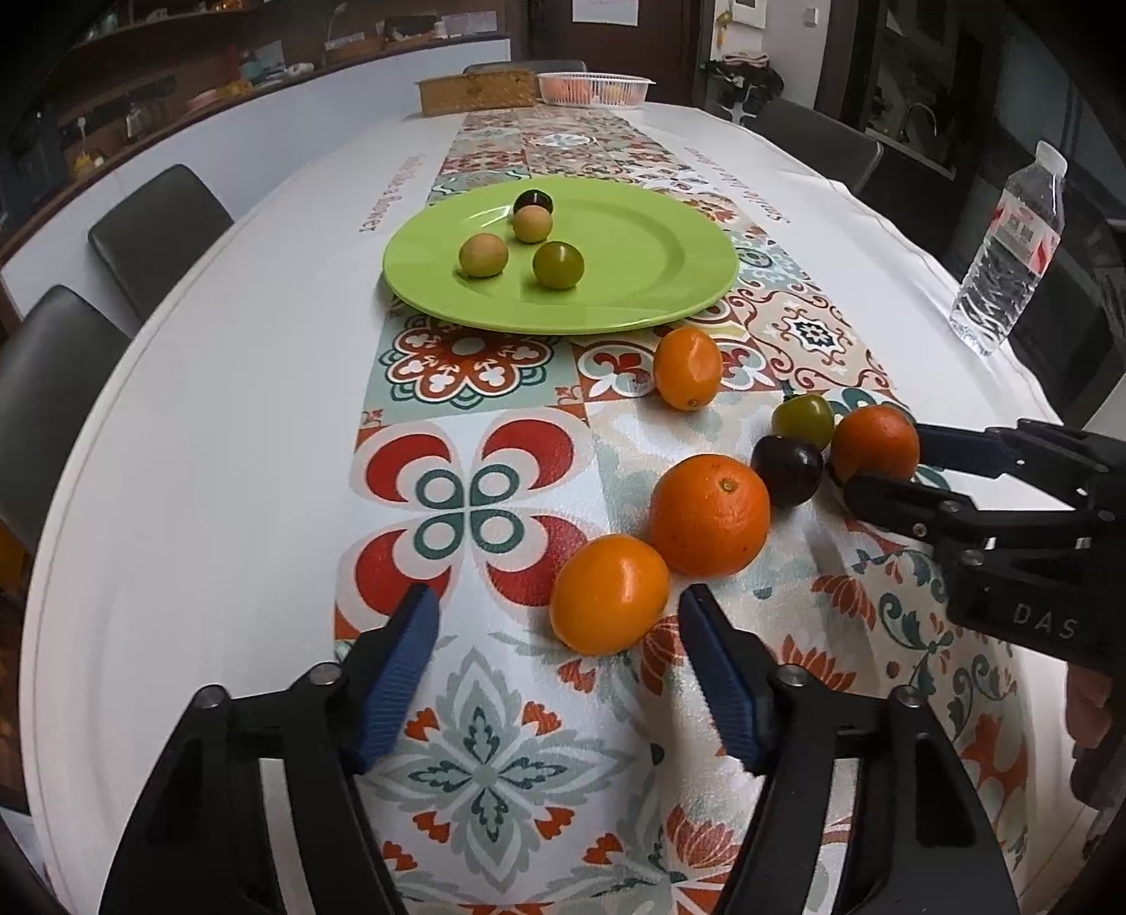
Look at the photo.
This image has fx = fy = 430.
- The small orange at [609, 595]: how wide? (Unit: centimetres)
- 3.7 centimetres.
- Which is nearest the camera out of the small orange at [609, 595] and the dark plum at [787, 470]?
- The small orange.
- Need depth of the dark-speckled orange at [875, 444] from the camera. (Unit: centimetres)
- 13.2 centimetres.
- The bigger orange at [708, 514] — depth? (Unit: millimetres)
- 119 millimetres.
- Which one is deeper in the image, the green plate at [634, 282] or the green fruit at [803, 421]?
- The green plate.
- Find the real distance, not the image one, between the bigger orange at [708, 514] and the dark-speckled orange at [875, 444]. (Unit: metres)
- 0.082 metres.
